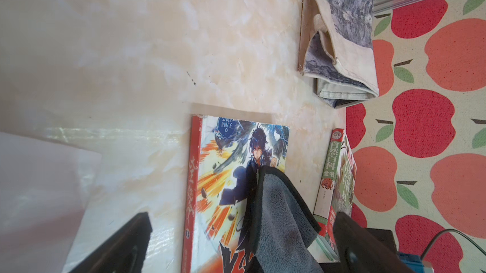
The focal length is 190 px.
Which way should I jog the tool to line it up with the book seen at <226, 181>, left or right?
left
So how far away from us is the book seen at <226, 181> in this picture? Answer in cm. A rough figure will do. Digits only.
19
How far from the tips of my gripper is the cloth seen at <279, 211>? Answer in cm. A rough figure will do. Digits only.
14
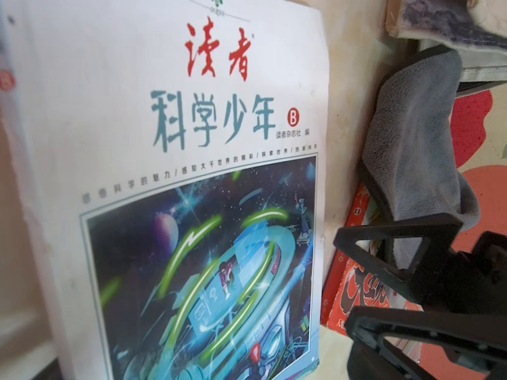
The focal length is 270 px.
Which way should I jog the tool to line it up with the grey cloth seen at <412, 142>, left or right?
right
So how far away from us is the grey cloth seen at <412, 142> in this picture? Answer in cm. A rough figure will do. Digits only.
27
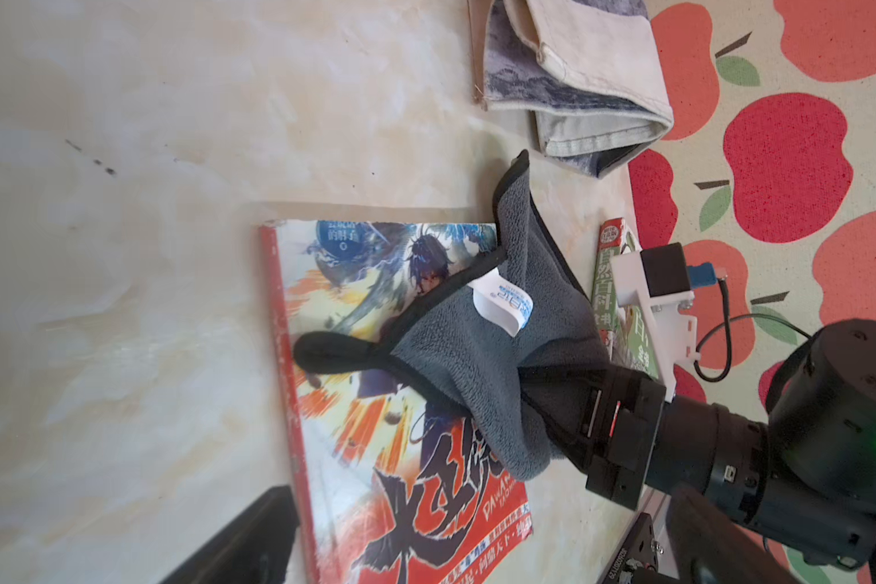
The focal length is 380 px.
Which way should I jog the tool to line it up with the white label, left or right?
right
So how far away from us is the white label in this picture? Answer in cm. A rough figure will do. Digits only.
24
